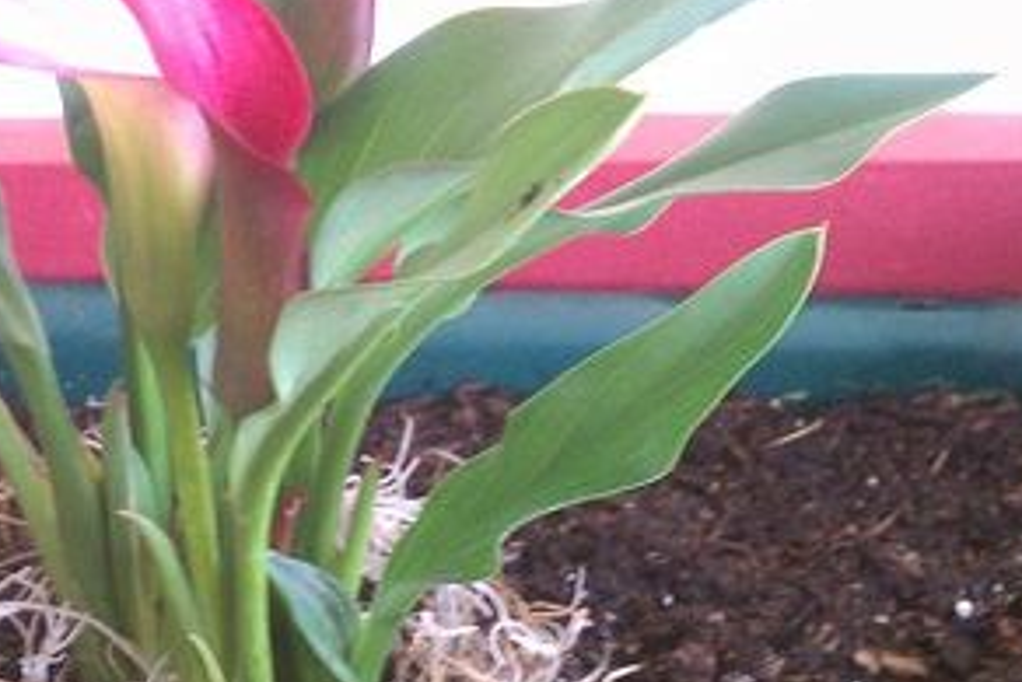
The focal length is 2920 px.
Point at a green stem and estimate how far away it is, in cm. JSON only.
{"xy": [190, 473], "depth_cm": 73.0}
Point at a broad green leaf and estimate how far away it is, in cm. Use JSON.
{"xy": [519, 64], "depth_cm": 68.7}
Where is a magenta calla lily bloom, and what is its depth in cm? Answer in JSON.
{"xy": [173, 127], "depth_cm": 64.5}
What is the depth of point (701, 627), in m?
0.880
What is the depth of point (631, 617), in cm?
88.7
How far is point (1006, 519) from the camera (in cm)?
91.2
